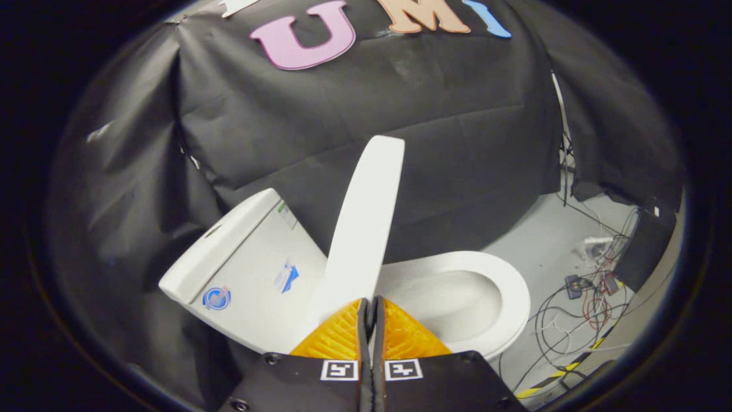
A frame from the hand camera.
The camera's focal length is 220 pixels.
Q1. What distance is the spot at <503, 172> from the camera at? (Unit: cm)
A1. roughly 69.9 cm

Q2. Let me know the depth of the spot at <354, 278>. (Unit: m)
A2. roughly 0.135 m

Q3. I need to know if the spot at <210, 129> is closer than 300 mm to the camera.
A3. no

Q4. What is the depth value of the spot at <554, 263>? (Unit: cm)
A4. roughly 62.8 cm

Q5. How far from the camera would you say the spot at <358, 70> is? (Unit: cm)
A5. roughly 52.2 cm

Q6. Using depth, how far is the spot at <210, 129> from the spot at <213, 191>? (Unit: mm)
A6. roughly 247 mm

